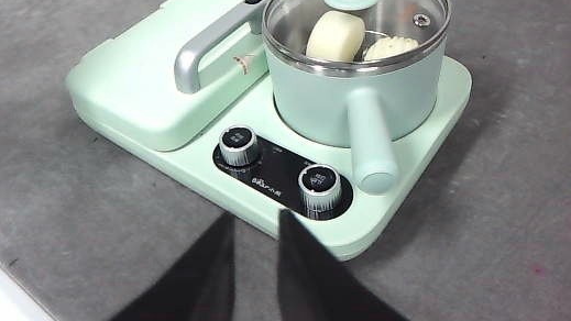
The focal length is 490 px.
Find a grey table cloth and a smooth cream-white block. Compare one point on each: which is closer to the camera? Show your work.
Grey table cloth: at (485, 257), depth ~ 39.6 cm
Smooth cream-white block: at (337, 35), depth ~ 44.4 cm
Depths: 39.6 < 44.4
Closer to the camera: grey table cloth
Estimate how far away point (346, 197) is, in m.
0.388
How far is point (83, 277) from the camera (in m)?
0.438
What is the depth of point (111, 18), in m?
0.774
